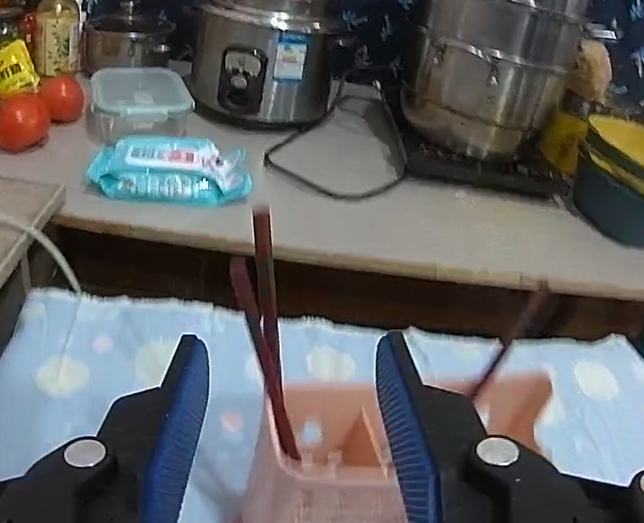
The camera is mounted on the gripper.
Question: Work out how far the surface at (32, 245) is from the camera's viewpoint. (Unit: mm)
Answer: Estimated at 560 millimeters.

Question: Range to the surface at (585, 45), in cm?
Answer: The depth is 86.8 centimeters.

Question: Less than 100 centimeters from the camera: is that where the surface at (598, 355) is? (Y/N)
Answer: Y

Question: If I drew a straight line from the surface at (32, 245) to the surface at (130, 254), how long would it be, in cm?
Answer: Around 18.2 centimeters, point to point.

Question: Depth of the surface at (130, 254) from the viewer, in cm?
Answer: It's roughly 73.2 centimeters from the lens.

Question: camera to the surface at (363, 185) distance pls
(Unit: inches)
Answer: Roughly 31.3 inches.

